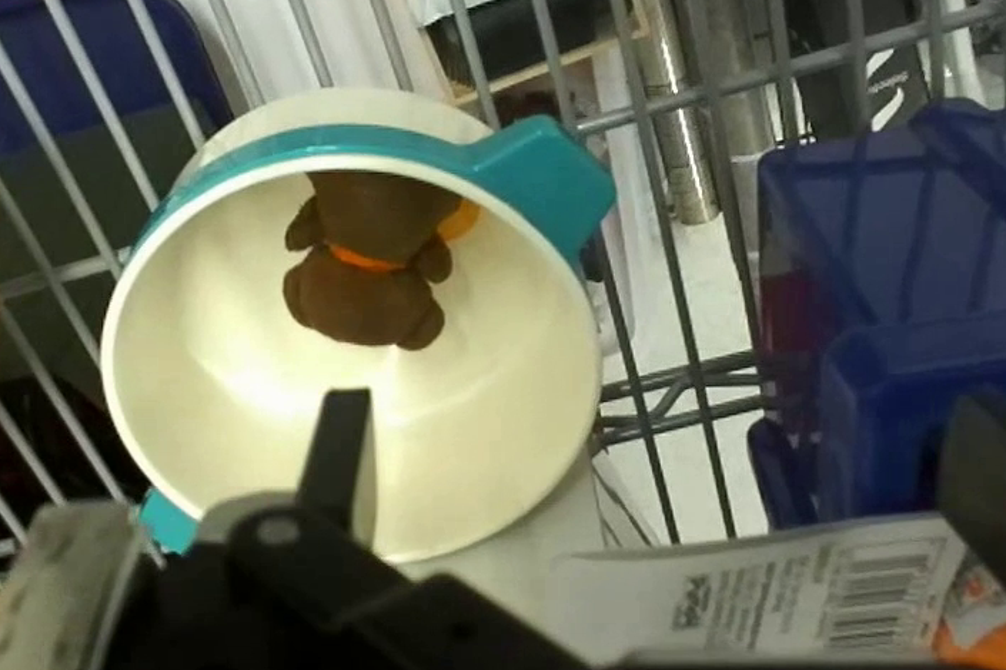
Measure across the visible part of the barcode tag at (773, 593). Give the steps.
Physical size ≈ 7.2 cm
Opposite edges: (550, 608), (951, 582)
Apparent size = √((951 − 550)² + (608 − 582)²) = 402 px
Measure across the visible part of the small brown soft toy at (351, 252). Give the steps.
Physical size ≈ 4.5 cm
Opposite edges: (285, 234), (444, 279)
Apparent size = √((444 − 285)² + (279 − 234)²) = 165 px
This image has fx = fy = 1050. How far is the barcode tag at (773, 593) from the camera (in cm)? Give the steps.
Distance from the camera = focal length × physical size / apparent size = 1050 × 7.2 / 402 = 18.8 cm
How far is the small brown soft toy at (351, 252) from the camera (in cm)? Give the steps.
Distance from the camera = focal length × physical size / apparent size = 1050 × 4.5 / 165 = 28.6 cm
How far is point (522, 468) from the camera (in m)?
0.285
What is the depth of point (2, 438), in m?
0.350
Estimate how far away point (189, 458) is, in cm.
28.2
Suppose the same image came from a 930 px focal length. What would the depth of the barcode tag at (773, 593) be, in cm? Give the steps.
Distance from the camera = focal length × physical size / apparent size = 930 × 7.2 / 402 = 16.7 cm
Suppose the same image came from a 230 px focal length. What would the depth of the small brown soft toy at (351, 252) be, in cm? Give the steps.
Distance from the camera = focal length × physical size / apparent size = 230 × 4.5 / 165 = 6.3 cm
